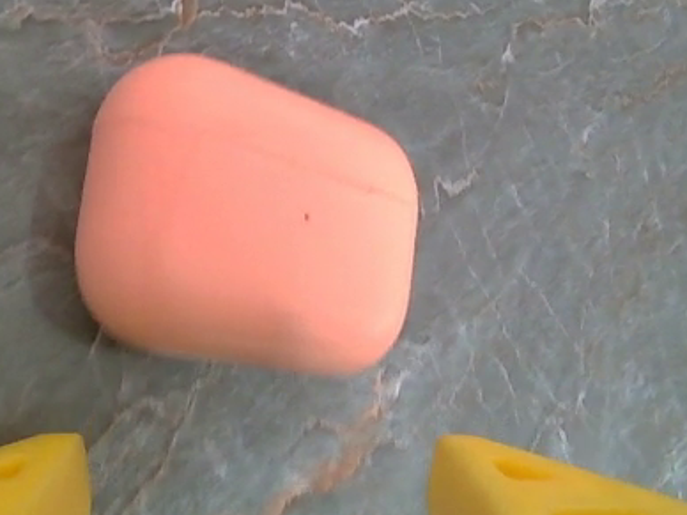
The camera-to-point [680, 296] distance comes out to 23.5 cm.
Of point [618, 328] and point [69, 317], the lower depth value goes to point [69, 317].
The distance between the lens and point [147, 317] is 9.3 cm.
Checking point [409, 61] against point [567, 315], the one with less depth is point [409, 61].
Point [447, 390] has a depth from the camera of 15.7 cm.
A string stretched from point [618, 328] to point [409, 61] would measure 10.2 cm.
